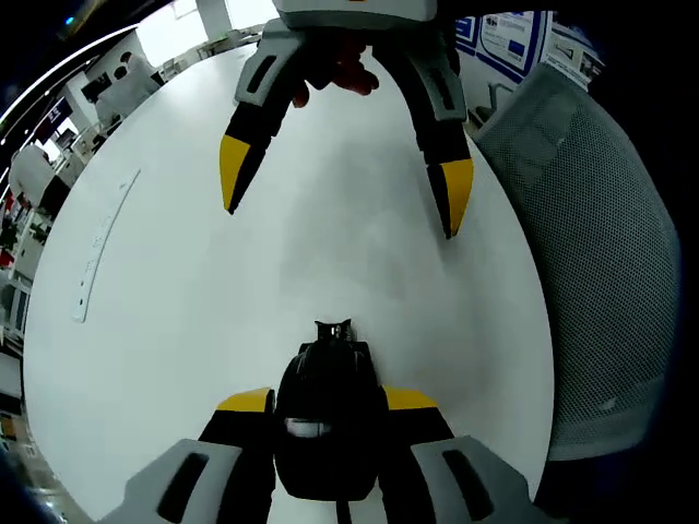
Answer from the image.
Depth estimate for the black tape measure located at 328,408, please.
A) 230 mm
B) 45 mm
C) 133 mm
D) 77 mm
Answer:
D) 77 mm
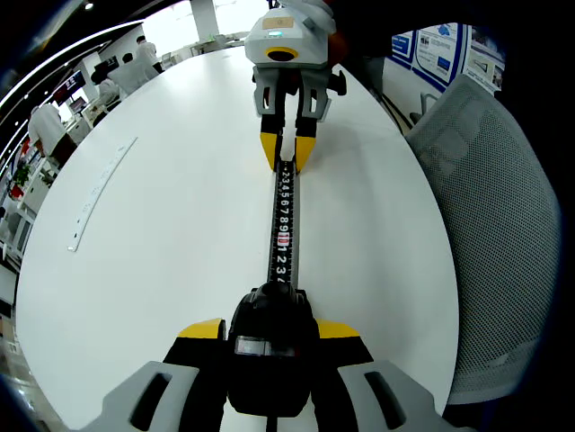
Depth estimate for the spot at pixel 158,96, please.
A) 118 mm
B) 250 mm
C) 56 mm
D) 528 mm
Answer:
D) 528 mm
